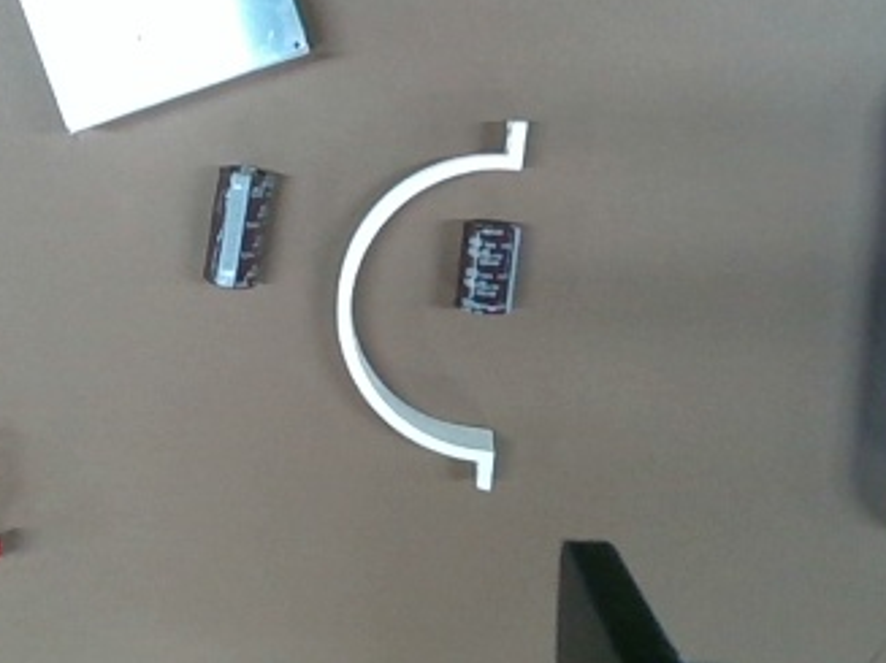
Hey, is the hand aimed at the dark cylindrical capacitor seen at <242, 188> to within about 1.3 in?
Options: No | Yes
No
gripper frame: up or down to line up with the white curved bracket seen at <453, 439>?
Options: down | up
down
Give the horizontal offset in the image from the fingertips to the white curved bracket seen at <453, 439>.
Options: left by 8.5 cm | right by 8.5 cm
right by 8.5 cm
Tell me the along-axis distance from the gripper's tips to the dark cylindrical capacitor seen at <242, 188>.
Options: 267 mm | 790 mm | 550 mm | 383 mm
383 mm
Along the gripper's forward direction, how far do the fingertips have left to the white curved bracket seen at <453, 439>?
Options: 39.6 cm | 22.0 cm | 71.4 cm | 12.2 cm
39.6 cm
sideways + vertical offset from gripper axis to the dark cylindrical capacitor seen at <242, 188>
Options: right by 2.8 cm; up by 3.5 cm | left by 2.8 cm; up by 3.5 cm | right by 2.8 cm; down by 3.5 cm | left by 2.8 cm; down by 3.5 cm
left by 2.8 cm; up by 3.5 cm
